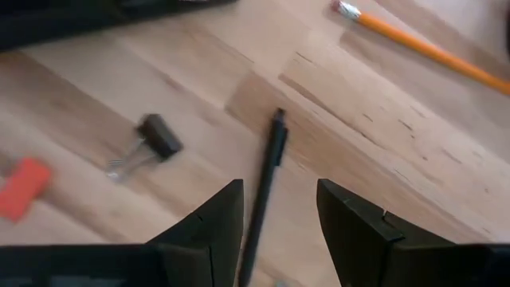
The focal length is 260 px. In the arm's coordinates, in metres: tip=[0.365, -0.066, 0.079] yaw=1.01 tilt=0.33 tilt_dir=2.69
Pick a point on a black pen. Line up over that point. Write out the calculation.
Black pen: pixel (276, 139)
Going straight down, the gripper lands at: (278, 165)
Gap right in the picture ≈ -0.001 m
Gap up in the picture ≈ 0.020 m
Picture right, in the arm's axes = (cos(yaw), sin(yaw)) = (cos(1.01), sin(1.01)) = (0.532, 0.847)
Picture up, in the arm's axes = (-sin(yaw), cos(yaw)) = (-0.847, 0.532)
Move = gap right · picture right + gap up · picture up = -0.001 · (0.532, 0.847) + 0.020 · (-0.847, 0.532) = (-0.017, 0.010) m
New position = tip + move = (0.365, -0.066) + (-0.017, 0.010) = (0.348, -0.056) m
Length of the move = √((-0.017)² + 0.010²) = 0.01972 m
Lined up before the move (within 0.02 m)? 0.01972 < 0.02, so yes
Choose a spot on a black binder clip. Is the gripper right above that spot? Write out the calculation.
Black binder clip: pixel (156, 138)
Going straight down, the gripper lands at: (278, 165)
Gap right in the picture ≈ -0.088 m
Gap up in the picture ≈ 0.019 m
Picture right, in the arm's axes = (cos(yaw), sin(yaw)) = (cos(1.01), sin(1.01)) = (0.532, 0.847)
Picture up, in the arm's axes = (-sin(yaw), cos(yaw)) = (-0.847, 0.532)
Move = gap right · picture right + gap up · picture up = -0.088 · (0.532, 0.847) + 0.019 · (-0.847, 0.532) = (-0.063, -0.064) m
New position = tip + move = (0.365, -0.066) + (-0.063, -0.064) = (0.302, -0.130) m
Length of the move = √((-0.063)² + (-0.064)²) = 0.090 m
Lined up (within 0.02 m)? 0.090 ≥ 0.02, so no
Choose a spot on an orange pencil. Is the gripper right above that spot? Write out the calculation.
Orange pencil: pixel (482, 74)
Going straight down, the gripper lands at: (278, 165)
Gap right in the picture ≈ 0.160 m
Gap up in the picture ≈ 0.071 m
Picture right, in the arm's axes = (cos(yaw), sin(yaw)) = (cos(1.01), sin(1.01)) = (0.532, 0.847)
Picture up, in the arm's axes = (-sin(yaw), cos(yaw)) = (-0.847, 0.532)
Move = gap right · picture right + gap up · picture up = 0.160 · (0.532, 0.847) + 0.071 · (-0.847, 0.532) = (0.025, 0.173) m
New position = tip + move = (0.365, -0.066) + (0.025, 0.173) = (0.390, 0.107) m
Length of the move = √(0.025² + 0.173²) = 0.175 m
Lined up (within 0.02 m)? 0.175 ≥ 0.02, so no
